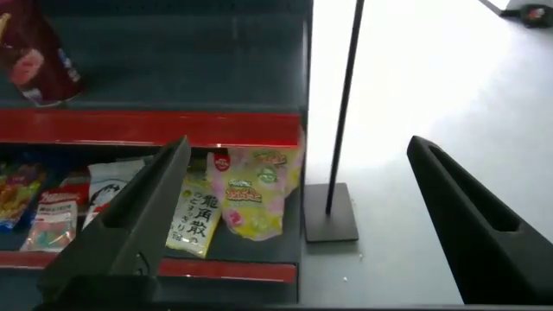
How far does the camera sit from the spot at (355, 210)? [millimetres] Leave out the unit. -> 1337
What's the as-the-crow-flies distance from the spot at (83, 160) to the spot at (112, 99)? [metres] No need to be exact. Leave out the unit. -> 0.62
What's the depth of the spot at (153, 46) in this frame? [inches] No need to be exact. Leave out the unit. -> 17
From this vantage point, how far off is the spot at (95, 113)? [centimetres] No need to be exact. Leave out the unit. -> 32
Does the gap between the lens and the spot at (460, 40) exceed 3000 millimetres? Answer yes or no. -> no
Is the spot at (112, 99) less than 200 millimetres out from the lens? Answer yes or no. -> no
